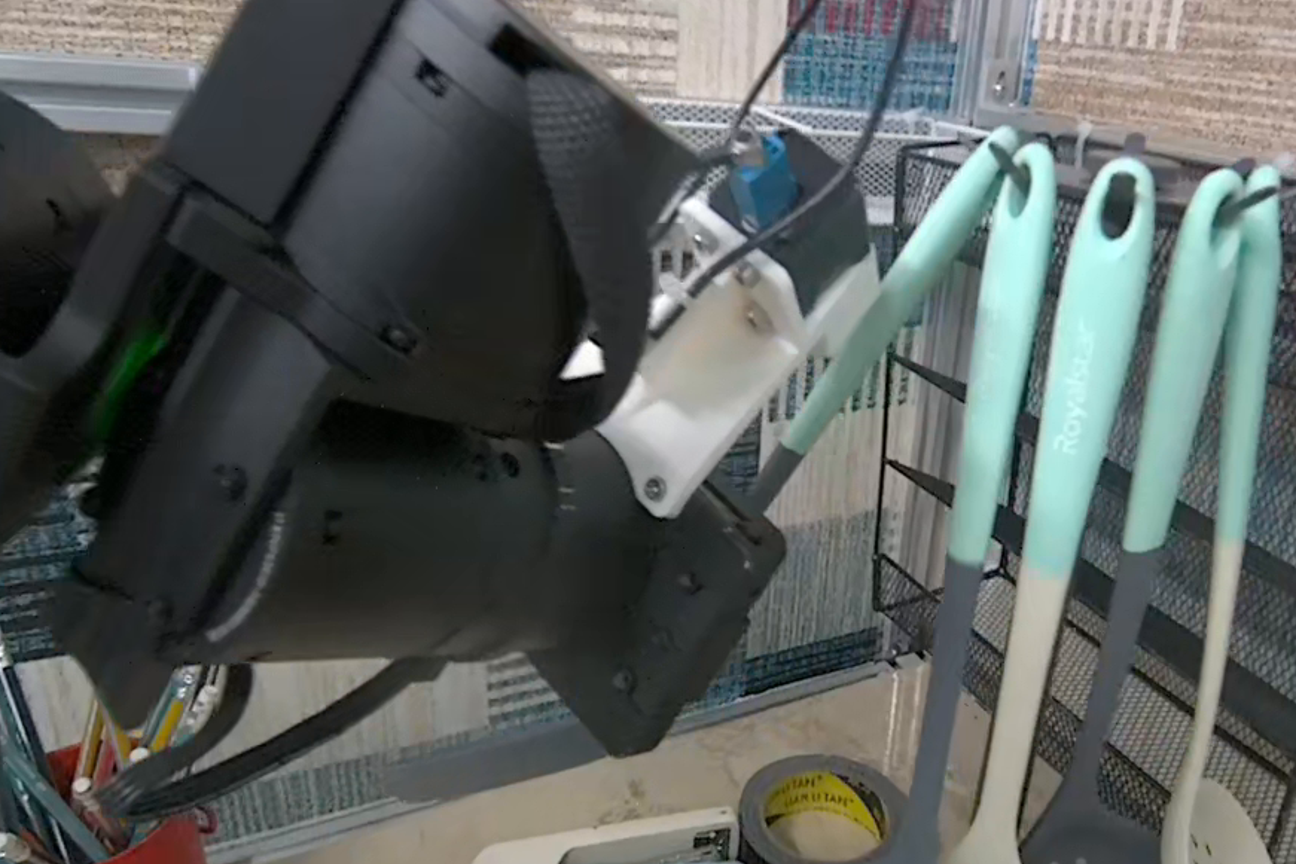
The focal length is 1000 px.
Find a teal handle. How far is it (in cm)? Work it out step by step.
Position in the image: (1195, 293)
Edge pixels: (1142, 554), (1223, 170)
Size in the image = sqrt((1223 - 1142)^2 + (554 - 170)^2) = 392 px
Actual size: about 10.7 cm
Distance from the camera = focal length * actual size / size in the image = 1000 * 10.7 / 392 = 27.3 cm
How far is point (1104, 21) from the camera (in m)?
0.630
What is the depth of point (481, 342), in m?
0.167
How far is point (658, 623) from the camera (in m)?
0.258
